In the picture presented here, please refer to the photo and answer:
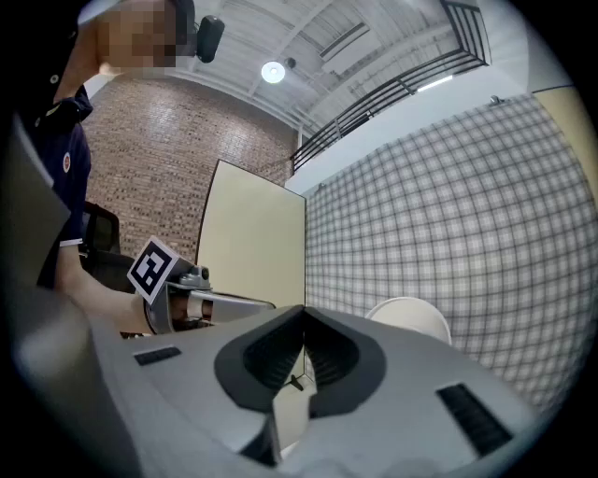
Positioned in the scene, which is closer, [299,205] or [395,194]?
[395,194]

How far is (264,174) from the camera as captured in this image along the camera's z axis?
297.0 centimetres

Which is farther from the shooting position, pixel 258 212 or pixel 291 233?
pixel 291 233

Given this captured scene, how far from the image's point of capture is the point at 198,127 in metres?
2.113

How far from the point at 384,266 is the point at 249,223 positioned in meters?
0.887

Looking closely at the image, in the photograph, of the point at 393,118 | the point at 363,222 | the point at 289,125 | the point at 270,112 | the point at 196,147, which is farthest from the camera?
the point at 289,125

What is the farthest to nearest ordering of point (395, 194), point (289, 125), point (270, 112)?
point (289, 125)
point (270, 112)
point (395, 194)

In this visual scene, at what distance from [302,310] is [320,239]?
1056mm

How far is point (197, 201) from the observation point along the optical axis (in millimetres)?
2031

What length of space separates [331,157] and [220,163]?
178.9cm

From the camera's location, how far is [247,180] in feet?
3.288

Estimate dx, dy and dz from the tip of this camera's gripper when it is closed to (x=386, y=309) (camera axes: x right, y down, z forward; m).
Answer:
(0.323, 0.212, 0.332)

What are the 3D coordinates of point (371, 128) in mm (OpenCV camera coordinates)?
(944, -1441, 1480)

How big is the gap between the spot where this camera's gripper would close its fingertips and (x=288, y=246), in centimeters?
106.7

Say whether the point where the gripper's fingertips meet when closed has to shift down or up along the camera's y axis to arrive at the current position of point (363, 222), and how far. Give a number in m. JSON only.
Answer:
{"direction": "up", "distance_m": 0.140}

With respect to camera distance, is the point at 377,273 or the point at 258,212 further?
the point at 258,212

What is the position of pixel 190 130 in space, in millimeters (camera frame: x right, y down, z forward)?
(-2199, -2150, 1999)

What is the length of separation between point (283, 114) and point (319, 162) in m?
2.784

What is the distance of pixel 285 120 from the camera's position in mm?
3707

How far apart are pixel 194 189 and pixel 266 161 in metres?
1.751

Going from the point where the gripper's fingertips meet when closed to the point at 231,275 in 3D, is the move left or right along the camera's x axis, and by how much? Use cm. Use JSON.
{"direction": "left", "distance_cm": 42.6}

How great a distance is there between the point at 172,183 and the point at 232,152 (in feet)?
4.469

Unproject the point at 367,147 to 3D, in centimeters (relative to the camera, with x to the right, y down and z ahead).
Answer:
(85.2, -113.6, 150.4)

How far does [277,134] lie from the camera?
11.432ft

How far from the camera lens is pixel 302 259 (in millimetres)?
1253

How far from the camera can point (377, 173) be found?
0.742m

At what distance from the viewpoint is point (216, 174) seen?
2.779ft
